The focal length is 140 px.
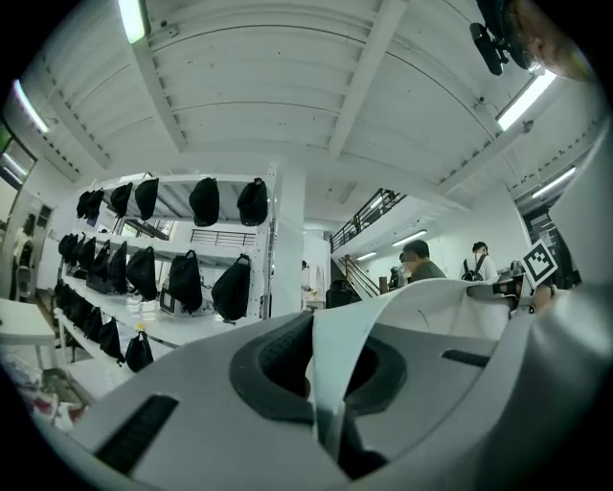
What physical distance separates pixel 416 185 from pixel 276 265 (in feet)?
7.126

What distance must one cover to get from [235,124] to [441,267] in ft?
15.384

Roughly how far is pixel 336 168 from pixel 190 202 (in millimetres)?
1486

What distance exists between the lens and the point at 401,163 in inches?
64.24

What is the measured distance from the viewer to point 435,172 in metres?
1.640

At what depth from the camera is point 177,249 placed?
0.533m

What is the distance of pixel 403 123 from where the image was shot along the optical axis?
109.9 cm

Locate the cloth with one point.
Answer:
(450, 308)

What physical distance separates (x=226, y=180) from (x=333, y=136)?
125.2 cm

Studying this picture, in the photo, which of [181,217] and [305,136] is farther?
[305,136]

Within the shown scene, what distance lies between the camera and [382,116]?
1.084 m

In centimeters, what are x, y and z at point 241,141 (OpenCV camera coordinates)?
(-76.9, -119.5, 140.3)

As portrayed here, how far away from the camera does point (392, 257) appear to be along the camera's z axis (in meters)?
4.514

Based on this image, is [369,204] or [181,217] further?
[369,204]

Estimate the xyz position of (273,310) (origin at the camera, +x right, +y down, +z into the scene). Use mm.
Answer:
(-243, 474, 960)

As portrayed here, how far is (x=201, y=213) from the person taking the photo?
595 millimetres

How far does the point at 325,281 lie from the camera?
3.098m

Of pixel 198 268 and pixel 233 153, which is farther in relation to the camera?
pixel 233 153
